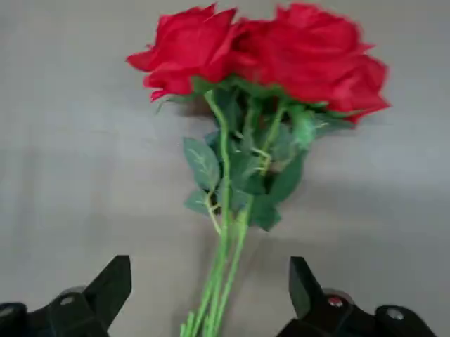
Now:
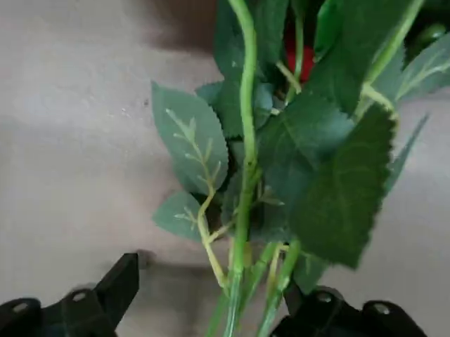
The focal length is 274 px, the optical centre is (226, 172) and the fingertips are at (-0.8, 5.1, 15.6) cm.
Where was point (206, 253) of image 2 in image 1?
[210, 220]
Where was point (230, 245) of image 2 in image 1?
[221, 214]
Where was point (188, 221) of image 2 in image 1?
[202, 203]
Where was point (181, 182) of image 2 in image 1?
[198, 184]
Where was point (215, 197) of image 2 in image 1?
[214, 190]
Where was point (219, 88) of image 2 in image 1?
[215, 136]
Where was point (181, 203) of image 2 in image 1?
[198, 195]
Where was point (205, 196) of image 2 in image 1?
[209, 190]
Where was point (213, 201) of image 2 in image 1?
[214, 192]
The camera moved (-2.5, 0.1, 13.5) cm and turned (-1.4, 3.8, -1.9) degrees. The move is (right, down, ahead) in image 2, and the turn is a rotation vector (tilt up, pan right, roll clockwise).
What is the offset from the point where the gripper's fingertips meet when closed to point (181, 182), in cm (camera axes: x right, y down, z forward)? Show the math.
In image 1: (198, 184)
Lens distortion: small
Corrected for the turn = (198, 184) rotated by (1.4, -3.8, 1.9) degrees = (179, 176)
Disparity in y = 176 − 182 = -6 px, too small to triangulate
Depth ≈ 14.4 cm
Right of the camera = (x − centre x) × depth ÷ focal length = (181 − 226) × 14.4 ÷ 274 = -2.4 cm
Down from the camera = (y − centre y) × depth ÷ focal length = (182 − 172) × 14.4 ÷ 274 = 0.5 cm
Offset = (right, down, depth) − fingertips = (-2.4, 0.5, 14.4) − (-0.8, 5.1, 15.6) = (-1.6, -4.6, -1.2) cm
Between the fingers? no
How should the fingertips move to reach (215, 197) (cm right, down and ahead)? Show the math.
In image 1: (214, 190)
Lens distortion: small
Corrected for the turn = (214, 190) rotated by (1.4, -3.8, 1.9) degrees = (195, 183)
Disparity in x = 195 − 215 = -20 px
Pixels from centre = 195 − 226 = -31 px
Depth = (focal length × move right − pixels from centre × move ahead) ÷ disparity = (274 × (-2.5) − (-31) × 13.5) ÷ (-20) = (-685 − (-418.5)) ÷ (-20) = -266.5 ÷ (-20) = 13.3 cm
Right of the camera = (x − centre x) × depth ÷ focal length = (215 − 226) × 13.3 ÷ 274 = -0.5 cm
Down from the camera = (y − centre y) × depth ÷ focal length = (197 − 172) × 13.3 ÷ 274 = 1.2 cm
Offset = (right, down, depth) − fingertips = (-0.5, 1.2, 13.3) − (-0.8, 5.1, 15.6) = (0.3, -3.9, -2.3) cm
Between the fingers? no
